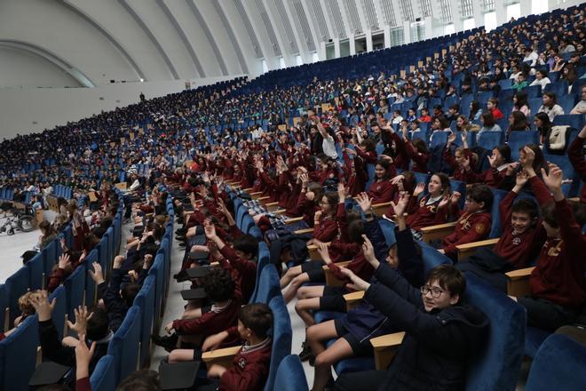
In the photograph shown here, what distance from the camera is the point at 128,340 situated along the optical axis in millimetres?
2121

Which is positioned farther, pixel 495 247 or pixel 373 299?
pixel 495 247

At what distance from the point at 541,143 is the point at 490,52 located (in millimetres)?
7100

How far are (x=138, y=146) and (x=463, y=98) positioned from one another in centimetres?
1471

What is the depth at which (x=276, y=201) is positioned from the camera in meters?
5.84

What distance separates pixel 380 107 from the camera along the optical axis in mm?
9891

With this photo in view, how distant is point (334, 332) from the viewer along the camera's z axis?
2.18m

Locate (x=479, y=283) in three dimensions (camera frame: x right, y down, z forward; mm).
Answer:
(697, 330, 1573)

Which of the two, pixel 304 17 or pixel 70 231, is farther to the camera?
pixel 304 17

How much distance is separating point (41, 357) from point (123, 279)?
1138 millimetres

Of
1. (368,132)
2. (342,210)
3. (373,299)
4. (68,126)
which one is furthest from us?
(68,126)

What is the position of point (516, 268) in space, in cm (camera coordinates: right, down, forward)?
(130, 43, 246)

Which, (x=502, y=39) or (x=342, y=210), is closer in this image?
(x=342, y=210)

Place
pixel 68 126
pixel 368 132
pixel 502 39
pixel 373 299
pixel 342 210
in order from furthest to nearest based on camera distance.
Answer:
pixel 68 126 → pixel 502 39 → pixel 368 132 → pixel 342 210 → pixel 373 299

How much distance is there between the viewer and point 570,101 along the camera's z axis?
17.2 ft

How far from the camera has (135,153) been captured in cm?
1661

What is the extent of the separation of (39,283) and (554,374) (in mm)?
4592

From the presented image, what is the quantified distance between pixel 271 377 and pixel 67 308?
238 cm

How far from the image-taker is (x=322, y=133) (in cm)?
652

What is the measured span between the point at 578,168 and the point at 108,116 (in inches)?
996

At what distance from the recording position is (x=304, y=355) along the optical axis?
2.55 m

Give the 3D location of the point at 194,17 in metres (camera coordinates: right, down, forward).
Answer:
(-6.76, -12.27, 29.08)

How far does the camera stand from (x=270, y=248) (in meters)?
3.70
